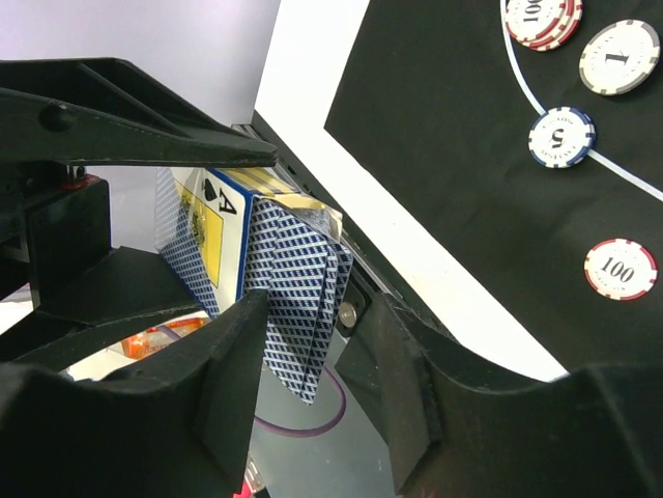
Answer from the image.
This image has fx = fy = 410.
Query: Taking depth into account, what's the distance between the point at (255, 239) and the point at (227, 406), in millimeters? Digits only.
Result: 64
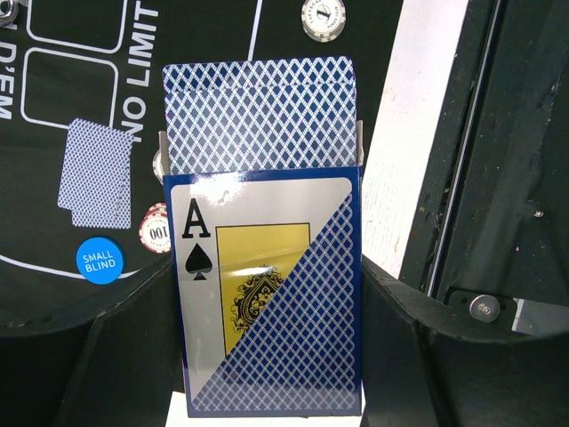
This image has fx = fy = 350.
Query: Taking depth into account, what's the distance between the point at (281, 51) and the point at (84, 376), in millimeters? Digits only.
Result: 326
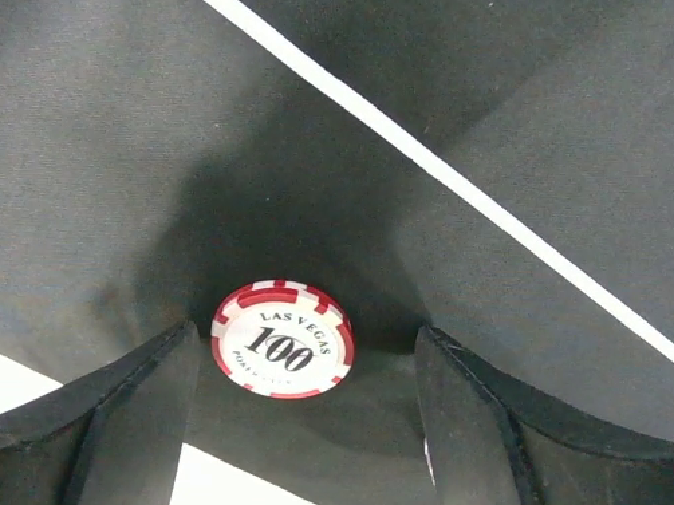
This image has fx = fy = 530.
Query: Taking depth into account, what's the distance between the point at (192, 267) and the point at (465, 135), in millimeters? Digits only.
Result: 76
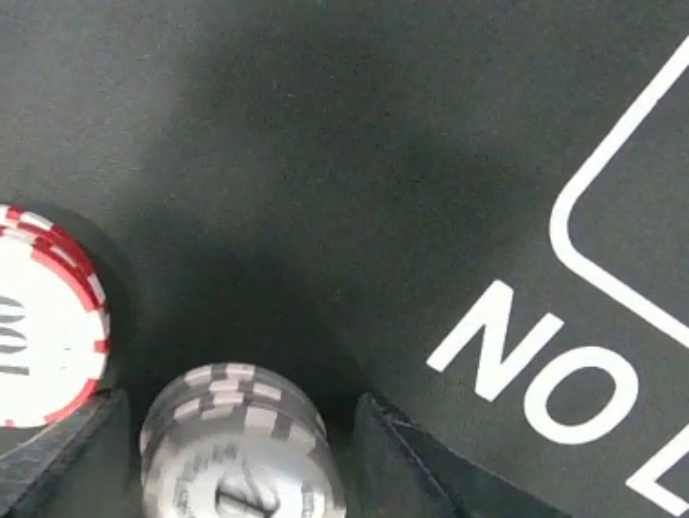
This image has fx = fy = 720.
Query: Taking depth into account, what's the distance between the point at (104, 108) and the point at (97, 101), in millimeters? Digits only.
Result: 2
